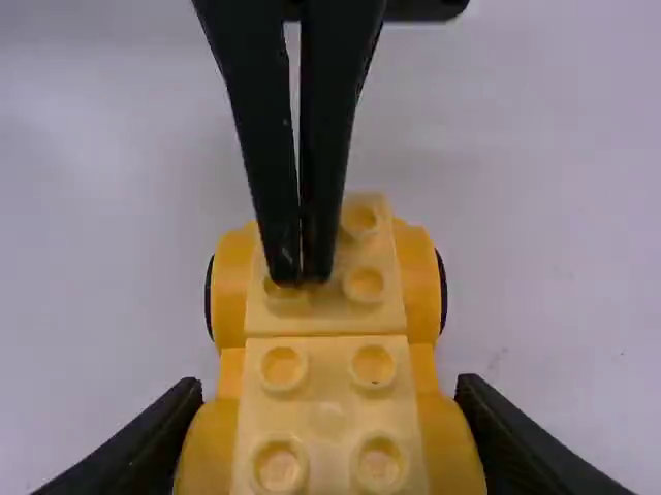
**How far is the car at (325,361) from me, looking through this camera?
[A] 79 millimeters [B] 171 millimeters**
A

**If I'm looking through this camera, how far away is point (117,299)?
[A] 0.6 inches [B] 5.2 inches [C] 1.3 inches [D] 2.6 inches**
B

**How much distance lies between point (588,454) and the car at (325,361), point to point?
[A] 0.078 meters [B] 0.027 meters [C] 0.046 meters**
A

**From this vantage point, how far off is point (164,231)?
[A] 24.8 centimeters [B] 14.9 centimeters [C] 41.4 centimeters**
B

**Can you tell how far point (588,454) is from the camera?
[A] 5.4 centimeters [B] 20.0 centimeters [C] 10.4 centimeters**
C

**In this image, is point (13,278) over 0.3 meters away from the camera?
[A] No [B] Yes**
A

